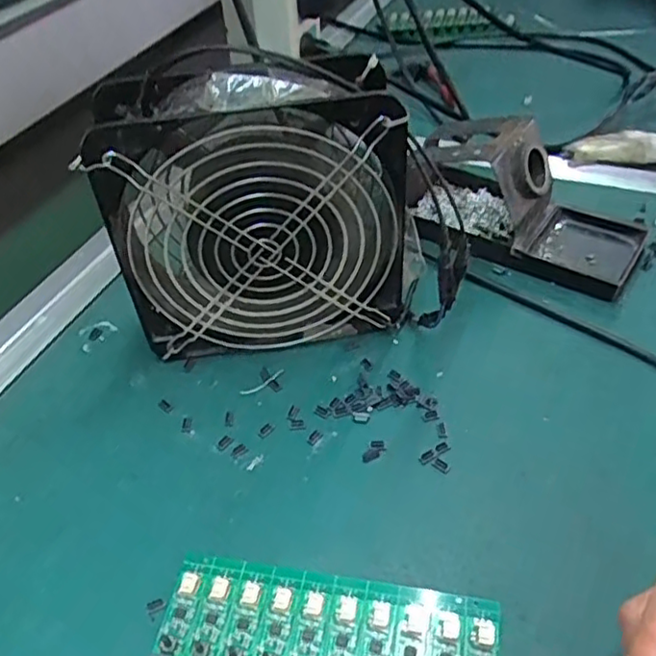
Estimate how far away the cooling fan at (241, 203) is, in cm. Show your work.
Edges: (71, 167), (406, 167)
True span ≈ 18.4 cm
Apparent span = 406 − 71 = 335 px
Focal length ≈ 640 px
Depth = focal length × true span / apparent span = 640 × 18.4 / 335 = 35.2 cm
